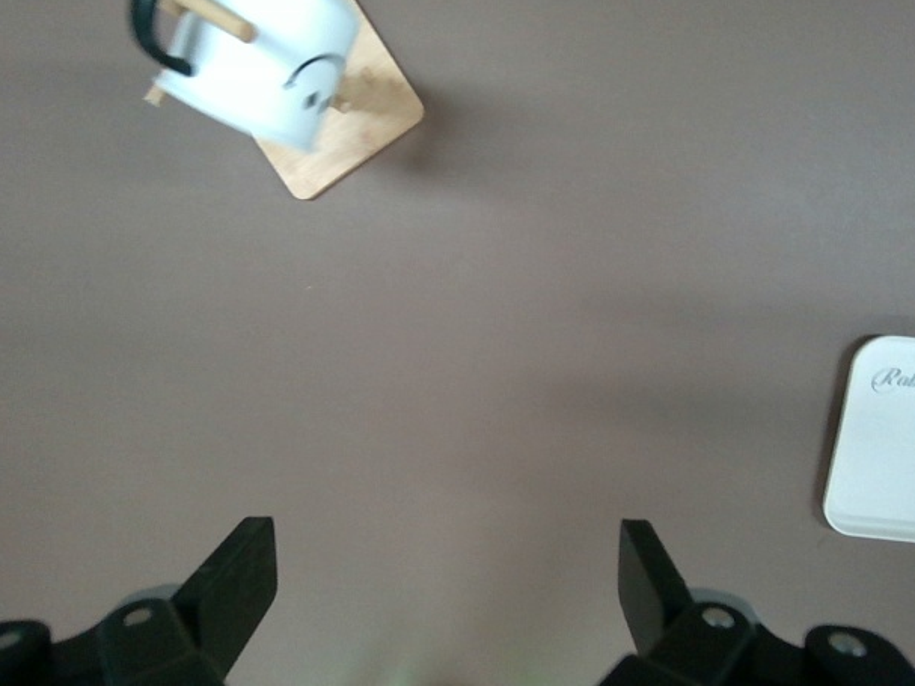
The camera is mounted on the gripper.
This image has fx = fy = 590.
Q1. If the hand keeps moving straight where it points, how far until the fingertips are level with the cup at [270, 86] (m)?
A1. Around 0.170 metres forward.

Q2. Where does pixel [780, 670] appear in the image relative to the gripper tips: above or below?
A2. In the image, pixel [780, 670] is below the gripper tips.

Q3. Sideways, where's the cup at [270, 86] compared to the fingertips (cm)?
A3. Roughly 10.7 centimetres to the left for the cup at [270, 86].

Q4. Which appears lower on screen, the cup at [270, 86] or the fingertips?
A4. In the photo, the fingertips appear lower than the cup at [270, 86].

